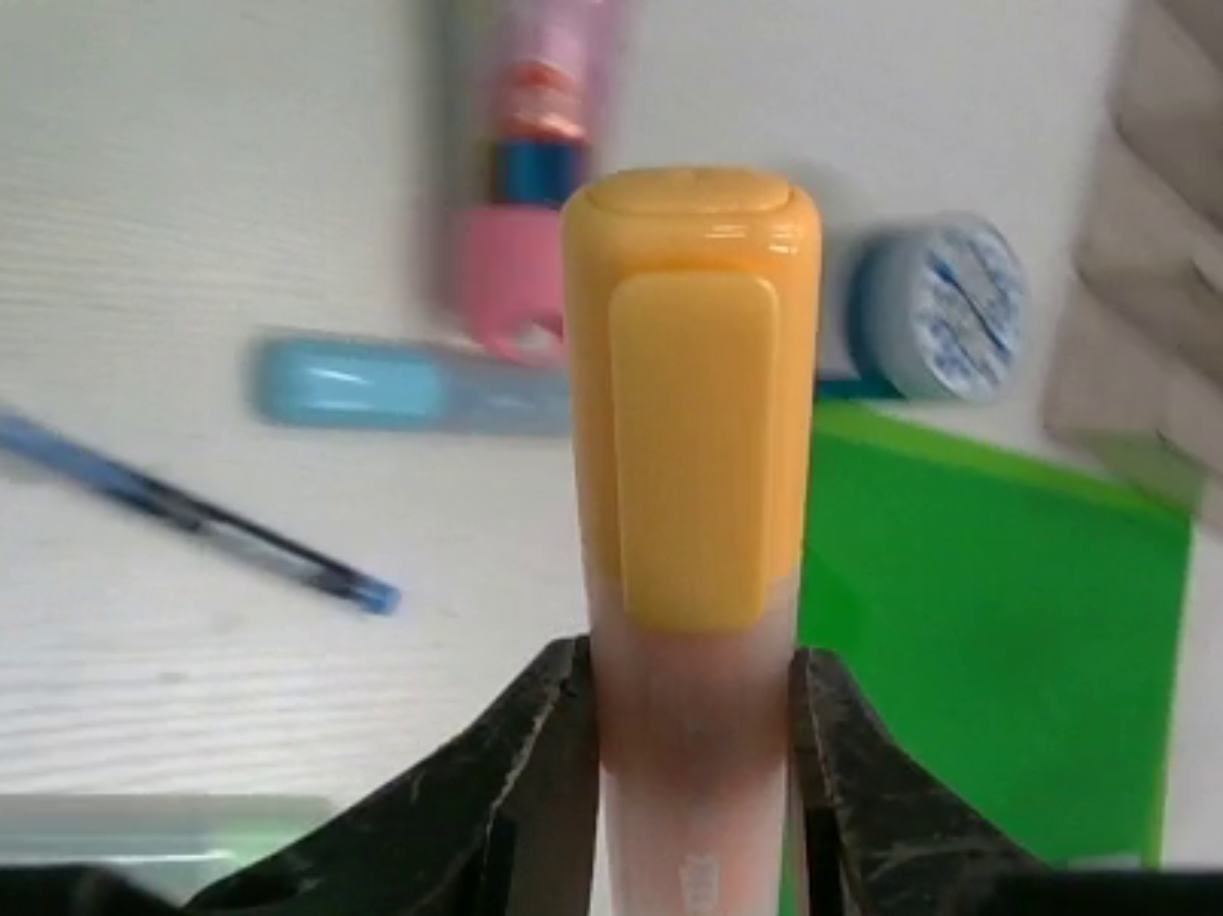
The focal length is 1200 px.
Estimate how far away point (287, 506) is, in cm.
33.1
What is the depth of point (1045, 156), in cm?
54.4
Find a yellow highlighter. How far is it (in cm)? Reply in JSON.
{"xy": [692, 266], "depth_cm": 10.3}
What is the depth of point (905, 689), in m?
0.51
